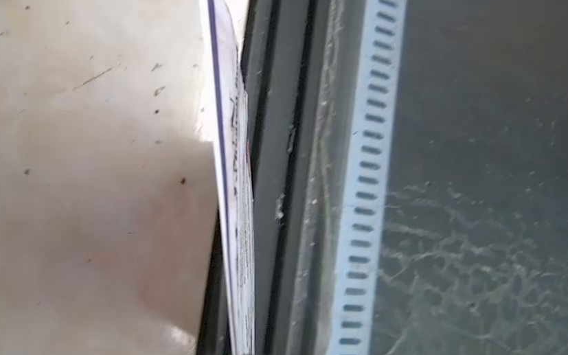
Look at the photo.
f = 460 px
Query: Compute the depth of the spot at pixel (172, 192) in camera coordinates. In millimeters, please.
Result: I'd say 294 millimeters.
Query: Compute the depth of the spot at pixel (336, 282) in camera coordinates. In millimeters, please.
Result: I'd say 353 millimeters.
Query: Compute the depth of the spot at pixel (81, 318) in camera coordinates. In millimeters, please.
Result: I'd say 270 millimeters.
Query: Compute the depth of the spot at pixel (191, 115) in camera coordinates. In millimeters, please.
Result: I'd say 299 millimeters.
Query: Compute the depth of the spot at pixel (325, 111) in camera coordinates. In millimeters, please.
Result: I'd say 344 millimeters.
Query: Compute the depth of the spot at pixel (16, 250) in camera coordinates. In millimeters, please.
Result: I'd say 251 millimeters.
